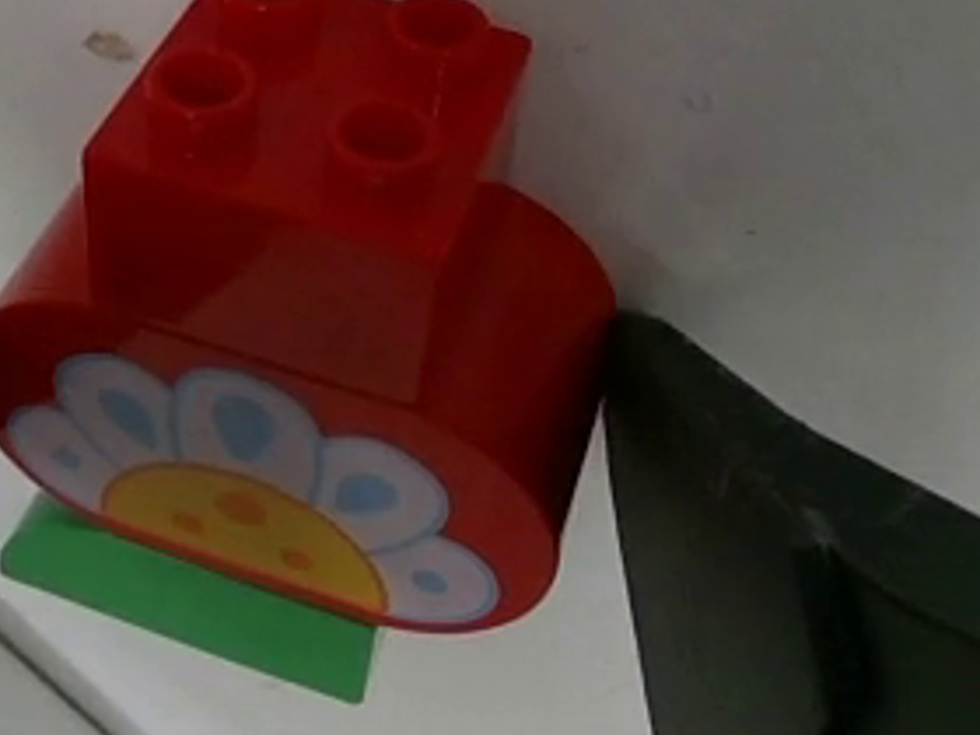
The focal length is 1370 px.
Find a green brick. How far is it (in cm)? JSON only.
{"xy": [61, 554], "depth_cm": 15.9}
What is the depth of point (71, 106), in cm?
15.7
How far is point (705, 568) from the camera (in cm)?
10.7
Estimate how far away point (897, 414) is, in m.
0.145
